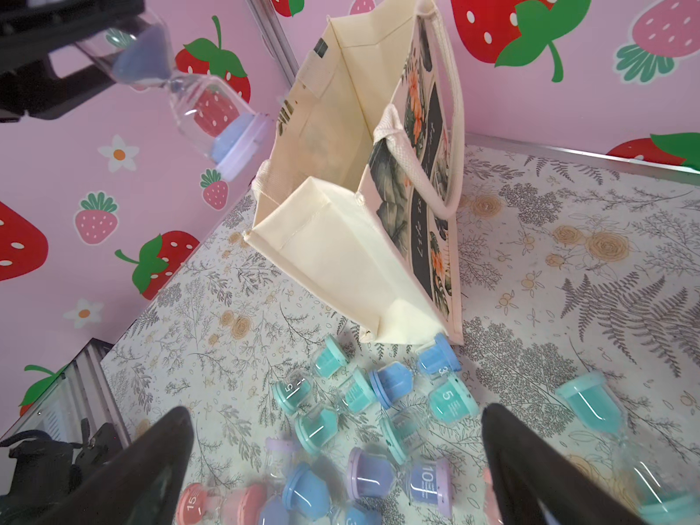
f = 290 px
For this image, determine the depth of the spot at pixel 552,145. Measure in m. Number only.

0.485

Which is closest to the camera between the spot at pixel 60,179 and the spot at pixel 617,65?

spot at pixel 617,65

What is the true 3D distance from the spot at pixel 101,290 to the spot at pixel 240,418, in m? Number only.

0.435

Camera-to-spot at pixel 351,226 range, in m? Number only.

0.240

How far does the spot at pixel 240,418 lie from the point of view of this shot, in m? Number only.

0.422

